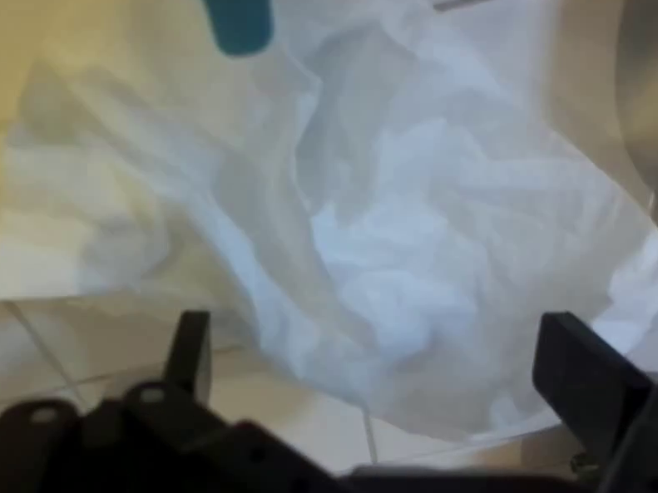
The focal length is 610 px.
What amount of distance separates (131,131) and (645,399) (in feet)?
0.419

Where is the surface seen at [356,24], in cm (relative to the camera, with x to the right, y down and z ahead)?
(0.6, -5.4, 15.2)

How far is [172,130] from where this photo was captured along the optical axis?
0.153 meters

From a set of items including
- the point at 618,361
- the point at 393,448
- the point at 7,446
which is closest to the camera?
the point at 7,446

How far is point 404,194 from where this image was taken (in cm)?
16.9

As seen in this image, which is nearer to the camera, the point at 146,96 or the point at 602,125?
the point at 146,96

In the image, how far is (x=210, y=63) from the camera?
0.149 m

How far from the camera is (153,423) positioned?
10.2 centimetres

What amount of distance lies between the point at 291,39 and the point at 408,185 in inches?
1.93

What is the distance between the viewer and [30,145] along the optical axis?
149 millimetres

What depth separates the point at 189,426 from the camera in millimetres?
101

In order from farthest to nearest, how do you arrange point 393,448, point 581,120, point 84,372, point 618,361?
point 393,448
point 84,372
point 581,120
point 618,361

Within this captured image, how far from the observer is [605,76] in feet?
0.598

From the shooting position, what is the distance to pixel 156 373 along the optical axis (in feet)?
0.765

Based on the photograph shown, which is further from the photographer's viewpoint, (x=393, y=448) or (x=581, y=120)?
(x=393, y=448)

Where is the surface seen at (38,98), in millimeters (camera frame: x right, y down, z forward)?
(-73, -37, 147)

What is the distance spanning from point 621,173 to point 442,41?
0.281ft

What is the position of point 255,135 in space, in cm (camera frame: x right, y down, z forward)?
(-1.9, -2.8, 15.6)

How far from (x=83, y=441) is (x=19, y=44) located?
0.327 feet

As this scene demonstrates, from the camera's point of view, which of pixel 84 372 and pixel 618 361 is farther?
pixel 84 372

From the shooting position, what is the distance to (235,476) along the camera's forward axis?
0.084 meters

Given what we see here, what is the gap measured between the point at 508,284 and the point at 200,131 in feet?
0.313
